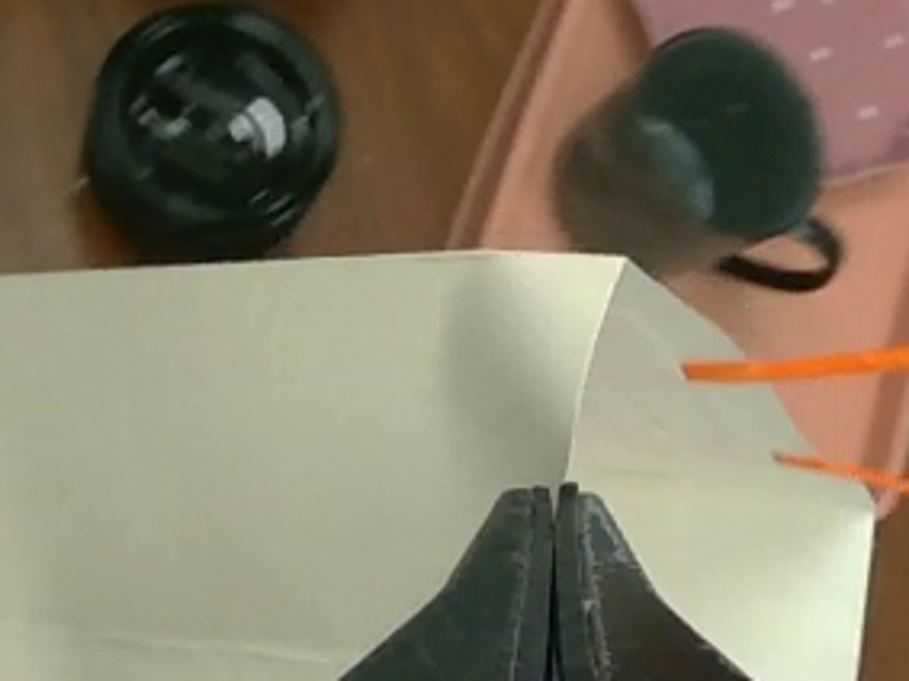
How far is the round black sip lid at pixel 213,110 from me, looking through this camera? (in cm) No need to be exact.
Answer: About 47 cm from the camera.
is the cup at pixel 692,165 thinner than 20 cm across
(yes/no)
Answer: Yes.
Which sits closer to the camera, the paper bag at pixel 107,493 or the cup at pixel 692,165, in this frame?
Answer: That would be the paper bag.
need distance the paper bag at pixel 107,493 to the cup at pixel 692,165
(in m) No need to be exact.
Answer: About 0.36 m.
